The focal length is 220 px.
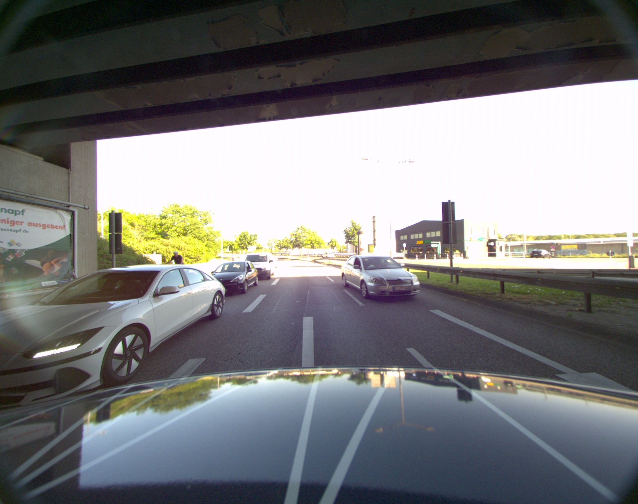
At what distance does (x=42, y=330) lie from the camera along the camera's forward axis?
268cm

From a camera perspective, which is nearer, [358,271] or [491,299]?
[491,299]

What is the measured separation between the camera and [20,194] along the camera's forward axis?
6.34 meters

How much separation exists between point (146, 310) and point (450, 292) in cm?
843

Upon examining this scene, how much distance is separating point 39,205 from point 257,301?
6.63m

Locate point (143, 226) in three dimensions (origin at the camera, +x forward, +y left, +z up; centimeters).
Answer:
(5571, 4384, 689)

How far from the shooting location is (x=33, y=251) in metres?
6.54

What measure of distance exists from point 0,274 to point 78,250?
2.05 metres

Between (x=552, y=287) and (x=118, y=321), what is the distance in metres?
8.03

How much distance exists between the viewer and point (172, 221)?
56473 millimetres

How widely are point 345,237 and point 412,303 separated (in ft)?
163

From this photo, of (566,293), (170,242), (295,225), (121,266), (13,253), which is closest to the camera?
(566,293)

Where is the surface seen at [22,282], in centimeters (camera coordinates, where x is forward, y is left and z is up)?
(627, 832, -79)

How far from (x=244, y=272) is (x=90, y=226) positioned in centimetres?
575

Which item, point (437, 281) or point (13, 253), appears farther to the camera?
point (437, 281)

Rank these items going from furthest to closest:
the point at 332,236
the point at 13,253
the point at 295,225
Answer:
the point at 332,236, the point at 295,225, the point at 13,253

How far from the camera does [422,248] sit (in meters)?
58.6

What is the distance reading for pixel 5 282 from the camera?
593cm

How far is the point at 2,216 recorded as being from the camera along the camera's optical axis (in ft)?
19.3

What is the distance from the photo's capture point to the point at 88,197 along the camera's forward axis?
26.9ft

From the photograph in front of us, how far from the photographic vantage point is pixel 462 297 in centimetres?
712

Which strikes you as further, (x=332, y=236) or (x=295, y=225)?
(x=332, y=236)

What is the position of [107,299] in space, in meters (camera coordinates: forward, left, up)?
(4.47, 4.25, -0.90)
